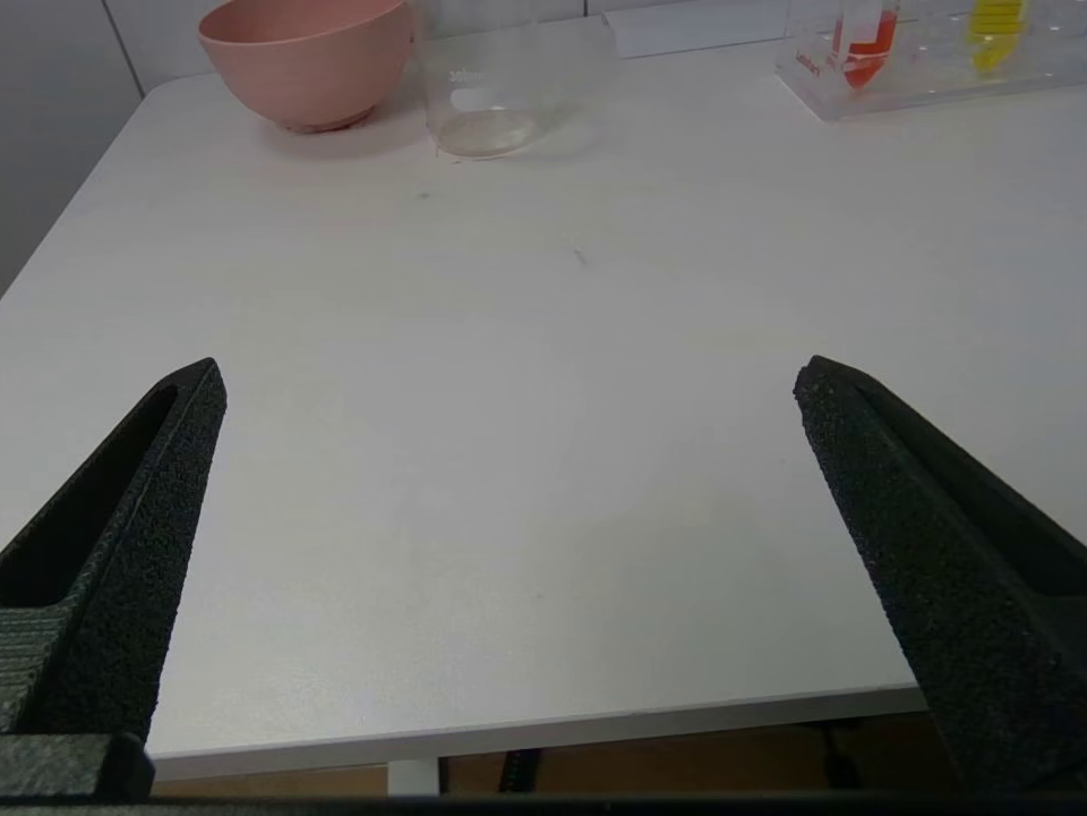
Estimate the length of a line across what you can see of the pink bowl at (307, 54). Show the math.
Physical size ≈ 12.3 cm
Opposite edges: (214, 66), (403, 66)
Size in pixels = 403 - 214 = 189 px
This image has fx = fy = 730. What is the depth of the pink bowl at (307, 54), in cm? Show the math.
Distance from the camera = focal length * physical size / size in pixels = 730 * 12.3 / 189 = 47.5 cm
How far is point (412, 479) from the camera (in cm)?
27.7
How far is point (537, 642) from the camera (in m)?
0.225
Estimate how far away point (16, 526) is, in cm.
28.5
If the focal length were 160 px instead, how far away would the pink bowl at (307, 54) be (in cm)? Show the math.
Distance from the camera = focal length * physical size / size in pixels = 160 * 12.3 / 189 = 10.4 cm
